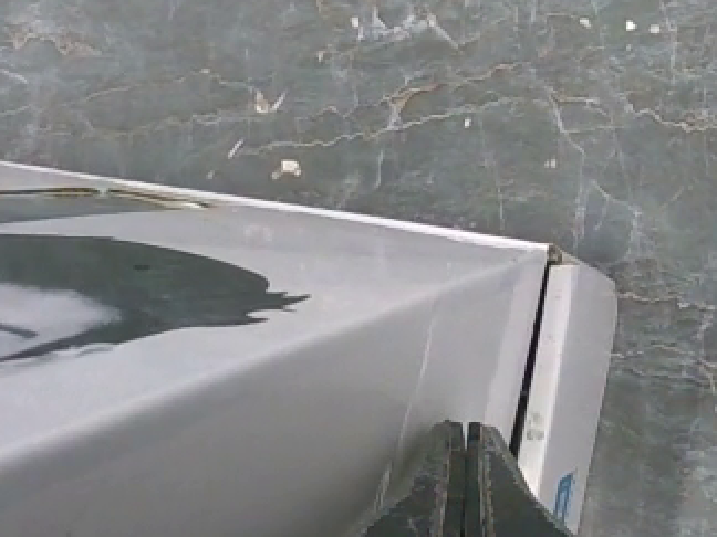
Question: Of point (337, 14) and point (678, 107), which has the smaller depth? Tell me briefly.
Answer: Point (678, 107), I think.

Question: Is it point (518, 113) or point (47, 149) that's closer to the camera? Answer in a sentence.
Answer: It looks like point (518, 113) is nearer.

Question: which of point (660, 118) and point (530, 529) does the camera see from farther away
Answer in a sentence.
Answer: Point (660, 118) is deeper.

